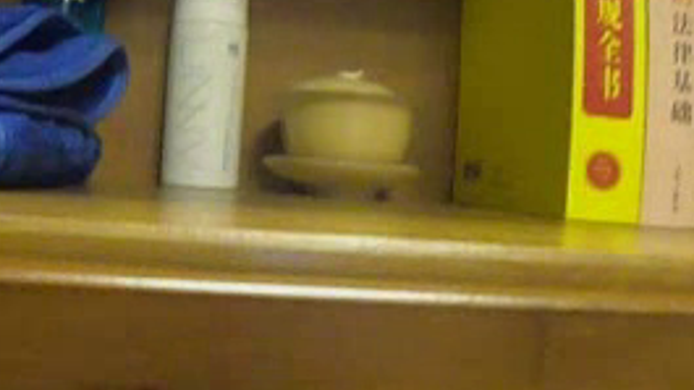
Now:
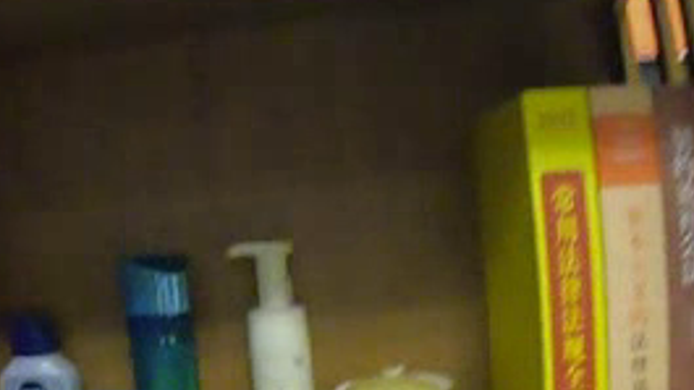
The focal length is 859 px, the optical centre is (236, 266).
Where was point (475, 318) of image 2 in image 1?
[446, 54]
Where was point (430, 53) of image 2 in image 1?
out of view
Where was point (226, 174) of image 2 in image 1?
out of view
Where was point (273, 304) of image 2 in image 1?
out of view
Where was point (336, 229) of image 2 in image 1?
out of view
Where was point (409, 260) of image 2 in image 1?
out of view
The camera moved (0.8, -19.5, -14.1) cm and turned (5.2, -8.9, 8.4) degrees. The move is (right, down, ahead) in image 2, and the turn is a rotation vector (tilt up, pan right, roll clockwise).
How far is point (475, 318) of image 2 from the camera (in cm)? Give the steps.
Same point in image 1: (446, 54)
Lens distortion: too large to triangulate
Depth by eye ≈ 70.2 cm
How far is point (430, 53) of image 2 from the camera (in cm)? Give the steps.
Same point in image 1: out of view, so can't triangulate
Depth by eye ≈ 70.7 cm
